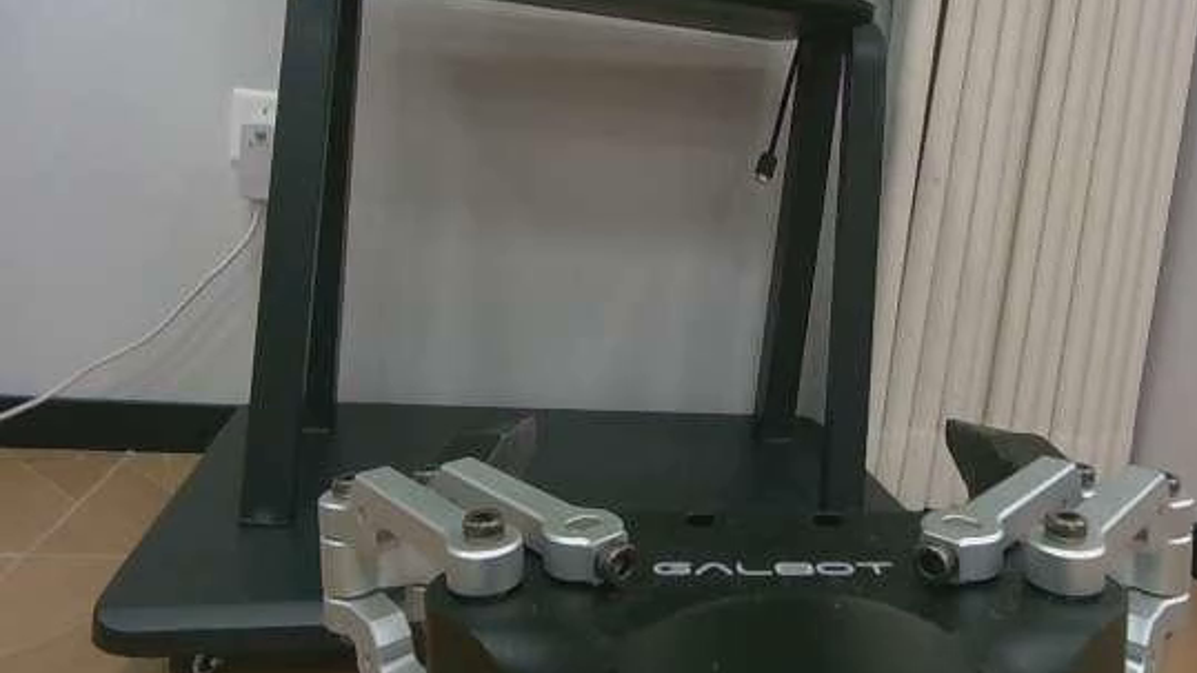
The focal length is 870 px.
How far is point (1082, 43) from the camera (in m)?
1.010
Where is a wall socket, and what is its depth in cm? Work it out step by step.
Location: (254, 107)
Edge pixels: (245, 195), (255, 89)
Span in the image = √((255 - 245)² + (195 - 89)²) = 106 px
True span ≈ 12.1 cm
Distance from the camera = focal length · true span / span in the image = 870 · 12.1 / 106 = 99.3 cm
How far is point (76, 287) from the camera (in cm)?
97.8
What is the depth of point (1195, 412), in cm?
105.0
